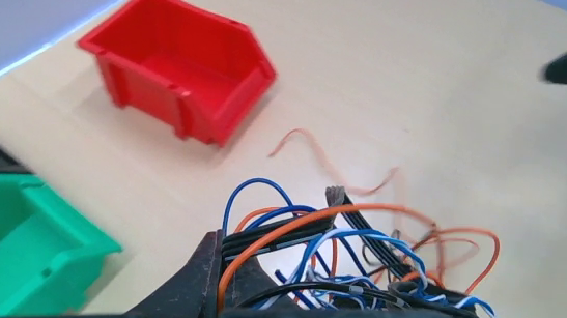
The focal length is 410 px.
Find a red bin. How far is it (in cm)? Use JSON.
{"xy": [185, 63], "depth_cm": 50.9}
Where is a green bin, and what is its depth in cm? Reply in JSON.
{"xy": [0, 248], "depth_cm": 37.7}
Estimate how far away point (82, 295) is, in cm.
34.6
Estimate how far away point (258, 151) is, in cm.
44.3
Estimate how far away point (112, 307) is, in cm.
35.3
